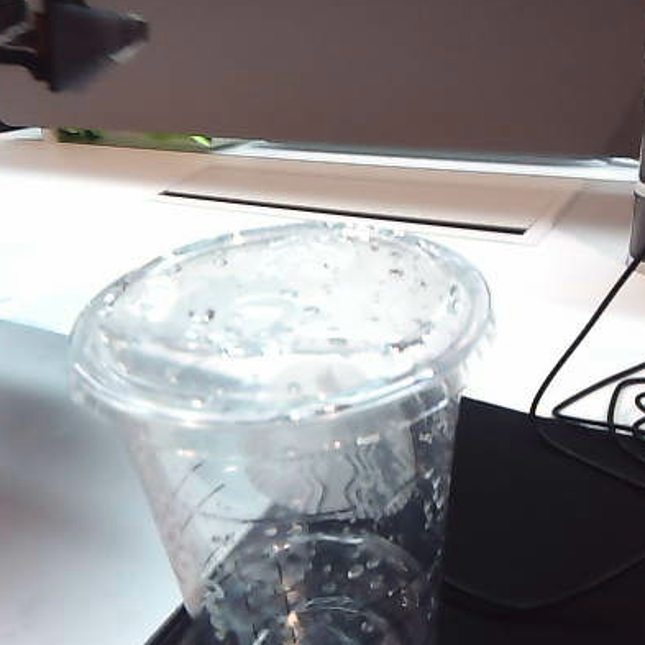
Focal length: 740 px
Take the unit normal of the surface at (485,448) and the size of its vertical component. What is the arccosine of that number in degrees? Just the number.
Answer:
1
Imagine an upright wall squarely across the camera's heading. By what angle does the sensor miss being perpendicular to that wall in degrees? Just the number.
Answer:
62
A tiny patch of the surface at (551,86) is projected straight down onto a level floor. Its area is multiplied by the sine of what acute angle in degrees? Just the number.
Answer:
3
